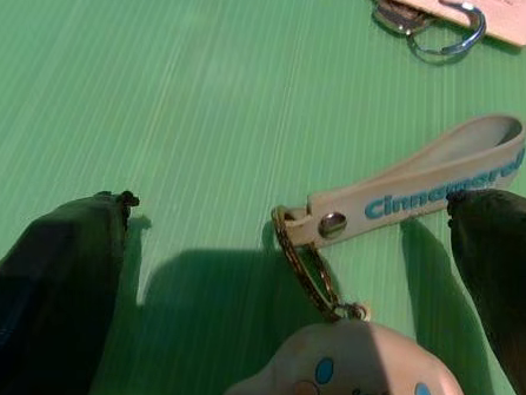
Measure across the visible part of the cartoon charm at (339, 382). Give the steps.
Physical size ≈ 4.1 cm
Endpoints: (238, 382), (457, 382)
Size in the image = 457 − 238 = 219 px
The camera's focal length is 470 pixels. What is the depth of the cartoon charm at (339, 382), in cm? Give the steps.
Distance = focal length × physical size ÷ size in the image = 470 × 4.1 ÷ 219 = 8.8 cm
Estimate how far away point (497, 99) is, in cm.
13.6
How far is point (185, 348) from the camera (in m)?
0.104
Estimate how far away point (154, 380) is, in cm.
10.1
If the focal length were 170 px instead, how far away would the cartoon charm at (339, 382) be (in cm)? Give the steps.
Distance = focal length × physical size ÷ size in the image = 170 × 4.1 ÷ 219 = 3.2 cm
